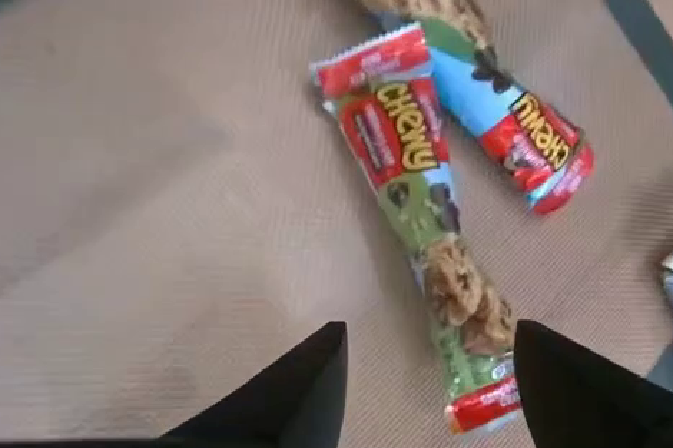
1. After a 2.8 cm push forward along its pointing axis, is the end effector still shy of the red-green bar at <433, 228>? Yes or no?
Yes.
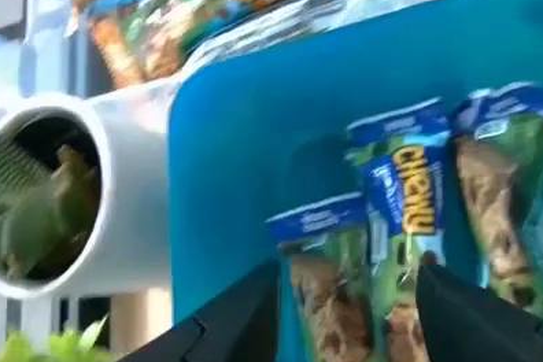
2. After a 10 cm push forward along its pointing axis, is the end effector still shy of the blue bin at <231, 163>? Yes or no?
No.
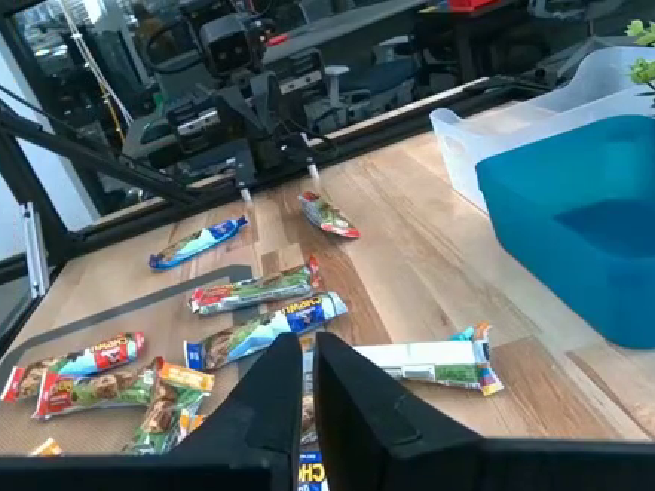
3. After a 20 cm push forward along its pointing axis, is the end effector still shy of the reddish bar at <328, 218>? Yes or no?
Yes.
